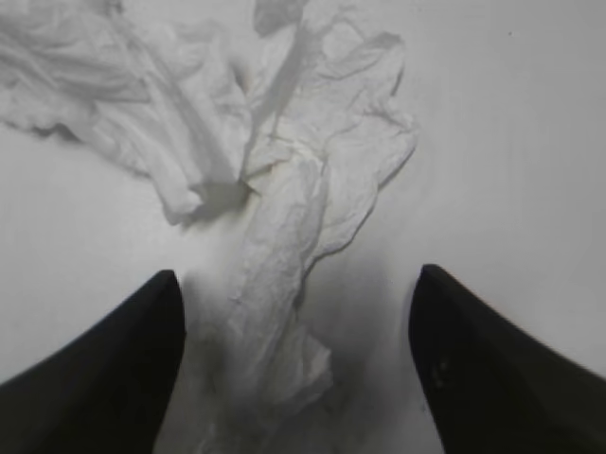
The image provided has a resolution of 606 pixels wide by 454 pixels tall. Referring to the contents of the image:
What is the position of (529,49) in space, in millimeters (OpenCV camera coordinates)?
(68, -48, 141)

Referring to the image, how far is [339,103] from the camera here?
0.437ft

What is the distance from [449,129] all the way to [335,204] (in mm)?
41

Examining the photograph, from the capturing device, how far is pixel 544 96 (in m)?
0.140

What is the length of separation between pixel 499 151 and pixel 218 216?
0.275 ft

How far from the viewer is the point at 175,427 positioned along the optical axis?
0.124 meters

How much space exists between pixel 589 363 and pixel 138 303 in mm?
122

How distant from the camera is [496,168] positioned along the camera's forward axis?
0.136 meters

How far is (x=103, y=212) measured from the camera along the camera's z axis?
0.127 metres

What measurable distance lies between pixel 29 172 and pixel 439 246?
0.378ft

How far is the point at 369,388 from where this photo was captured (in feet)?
0.420

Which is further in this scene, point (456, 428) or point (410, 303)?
point (410, 303)

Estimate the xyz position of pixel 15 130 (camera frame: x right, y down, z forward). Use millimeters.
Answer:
(-80, -22, 129)

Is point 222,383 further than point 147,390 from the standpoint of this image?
Yes

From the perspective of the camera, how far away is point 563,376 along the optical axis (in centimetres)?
7.3

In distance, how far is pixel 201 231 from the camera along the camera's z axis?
12.9 cm
